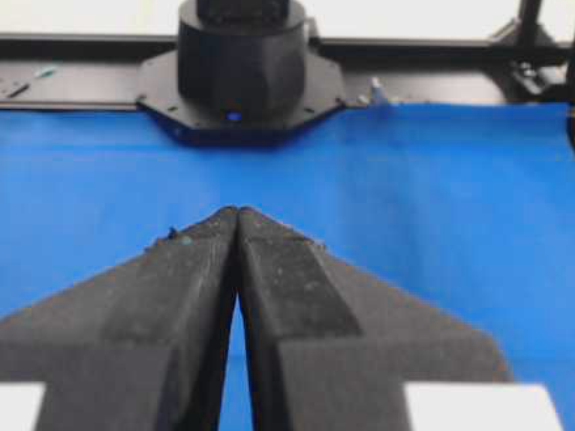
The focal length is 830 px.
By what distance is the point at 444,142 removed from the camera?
73.9 centimetres

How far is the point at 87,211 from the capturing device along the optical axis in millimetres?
630

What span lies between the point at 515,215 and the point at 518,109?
0.453 ft

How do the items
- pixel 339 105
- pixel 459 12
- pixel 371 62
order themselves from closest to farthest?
pixel 339 105, pixel 371 62, pixel 459 12

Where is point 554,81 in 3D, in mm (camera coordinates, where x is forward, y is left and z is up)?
(835, -261, 131)

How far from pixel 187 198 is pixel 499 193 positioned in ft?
0.816

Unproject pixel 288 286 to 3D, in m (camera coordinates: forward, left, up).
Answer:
(0.114, 0.000, -0.010)

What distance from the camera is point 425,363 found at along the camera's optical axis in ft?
0.271

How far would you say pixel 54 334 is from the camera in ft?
0.295

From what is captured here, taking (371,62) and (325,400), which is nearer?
(325,400)

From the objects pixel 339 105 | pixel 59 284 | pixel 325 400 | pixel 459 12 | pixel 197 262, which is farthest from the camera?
pixel 459 12

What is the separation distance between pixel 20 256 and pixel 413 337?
531mm

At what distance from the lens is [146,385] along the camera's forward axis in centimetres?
8.4

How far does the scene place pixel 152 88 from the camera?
75.5 centimetres

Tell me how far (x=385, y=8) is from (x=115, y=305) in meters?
2.809

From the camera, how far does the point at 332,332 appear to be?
0.319 feet

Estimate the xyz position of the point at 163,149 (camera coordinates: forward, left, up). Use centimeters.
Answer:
(70.6, 10.6, 5.6)

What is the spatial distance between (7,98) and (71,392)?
2.464 ft

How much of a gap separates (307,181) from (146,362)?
595 millimetres

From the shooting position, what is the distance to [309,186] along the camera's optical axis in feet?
2.210

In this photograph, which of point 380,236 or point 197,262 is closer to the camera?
point 197,262

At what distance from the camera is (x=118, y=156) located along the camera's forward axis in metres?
0.697

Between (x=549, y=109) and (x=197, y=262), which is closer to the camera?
(x=197, y=262)
